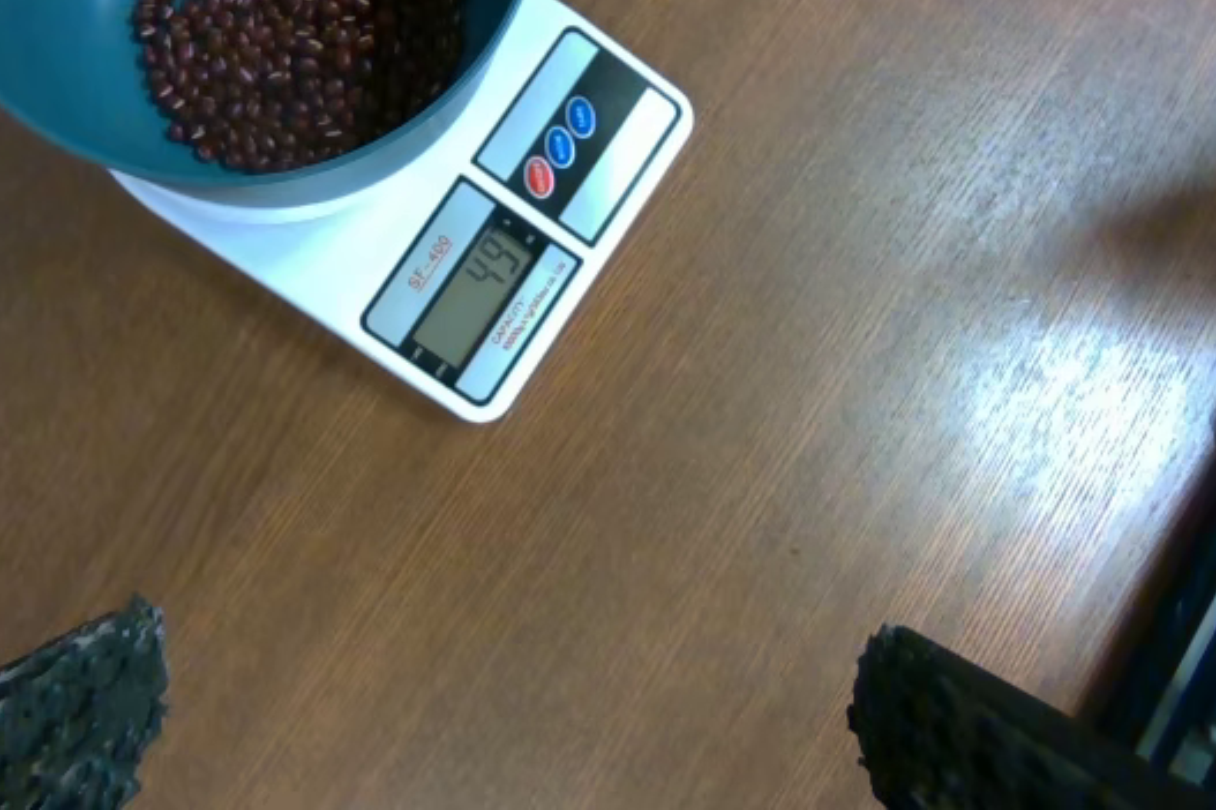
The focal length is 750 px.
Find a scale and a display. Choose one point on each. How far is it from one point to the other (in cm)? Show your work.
Scale: pixel (441, 266), depth ≈ 27.6 cm
Display: pixel (499, 259), depth ≈ 27.9 cm
Gap in the image plane ≈ 2.1 cm
Depth gap = 27.9 - 27.6 = 0.3 cm
Distance = √(gap in the image plane² + depth gap²) = √(2.1² + 0.3²) = 2.1 cm
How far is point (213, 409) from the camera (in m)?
0.286
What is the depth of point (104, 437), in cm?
28.4
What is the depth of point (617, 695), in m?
0.283
